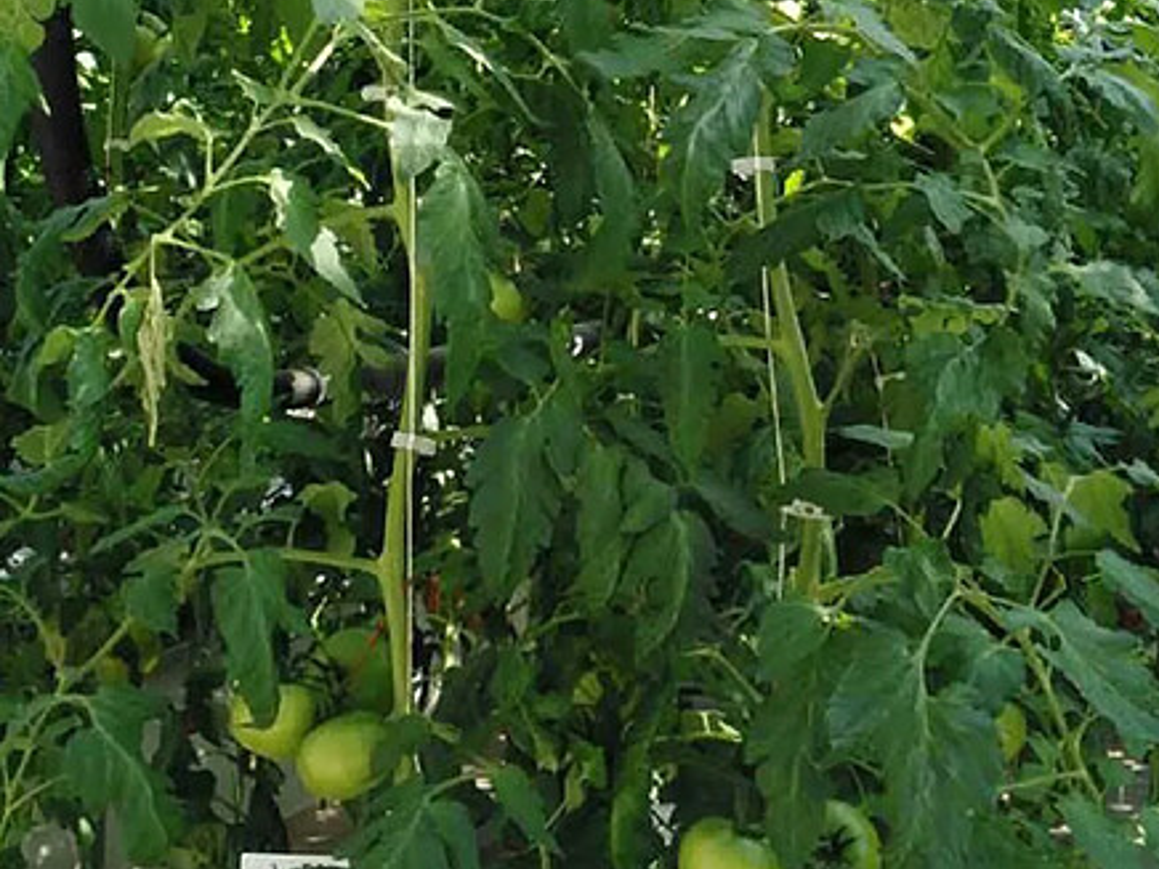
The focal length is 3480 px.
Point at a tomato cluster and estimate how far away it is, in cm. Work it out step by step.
Position in the image: (338, 734)
Edges: (293, 761), (386, 644)
Size in pixels = √((386 − 293)² + (761 − 644)²) = 149 px
Real size ≈ 9.9 cm
Distance from the camera = focal length × real size / size in pixels = 3480 × 9.9 / 149 = 231.2 cm
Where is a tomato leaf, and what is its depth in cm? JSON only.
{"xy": [915, 745], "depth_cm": 198.0}
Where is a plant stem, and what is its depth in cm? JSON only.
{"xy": [766, 184], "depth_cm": 240.4}
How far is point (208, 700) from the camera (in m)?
2.622
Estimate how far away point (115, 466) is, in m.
2.512
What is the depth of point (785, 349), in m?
2.412
